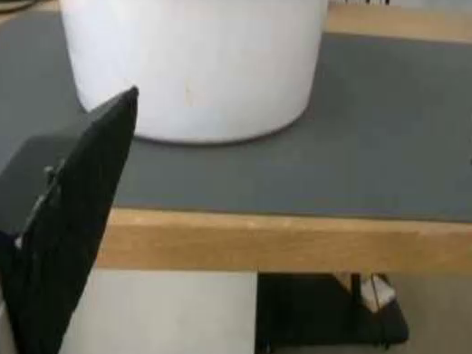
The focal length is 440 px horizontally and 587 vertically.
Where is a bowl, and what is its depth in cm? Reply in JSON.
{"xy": [191, 37], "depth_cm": 28.0}
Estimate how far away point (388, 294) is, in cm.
137.5
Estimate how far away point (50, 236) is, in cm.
8.5
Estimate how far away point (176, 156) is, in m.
0.306
